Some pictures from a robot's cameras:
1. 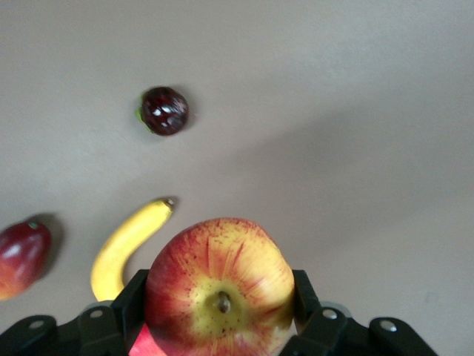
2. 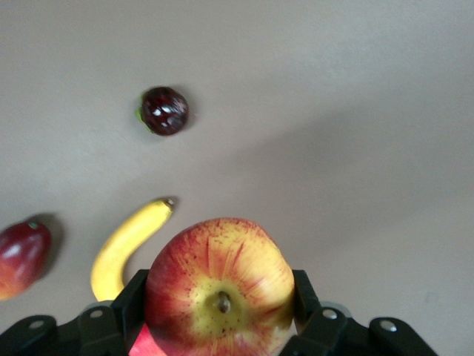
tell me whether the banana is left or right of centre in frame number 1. left
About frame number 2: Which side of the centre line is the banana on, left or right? left
